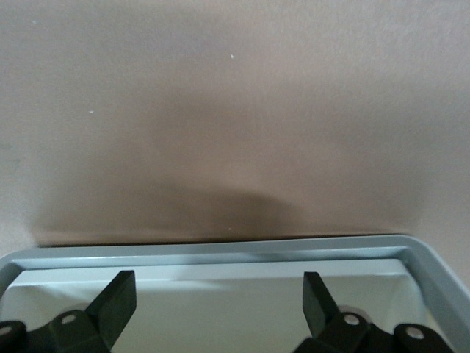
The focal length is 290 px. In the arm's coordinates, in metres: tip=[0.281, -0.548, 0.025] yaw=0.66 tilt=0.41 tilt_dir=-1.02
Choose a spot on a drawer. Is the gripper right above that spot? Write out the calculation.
Drawer: at (220, 250)
Spot straight below the gripper: (221, 266)
Gap right in the image: about -0.001 m
Gap up in the image: about 0.003 m
Image right, in the arm's axes = (cos(yaw), sin(yaw)) = (cos(0.66), sin(0.66)) = (0.790, 0.613)
Image up, in the arm's axes = (-sin(yaw), cos(yaw)) = (-0.613, 0.790)
Move = gap right * image right + gap up * image up = -0.001 * (0.790, 0.613) + 0.003 * (-0.613, 0.790) = (-0.003, 0.002) m
Target = tip + move = (0.281, -0.548) + (-0.003, 0.002) = (0.278, -0.546) m
Length of the move = sqrt((-0.003)^2 + 0.002^2) = 0.004 m
Lined up (within 0.02 m)? 0.004 < 0.02, so yes
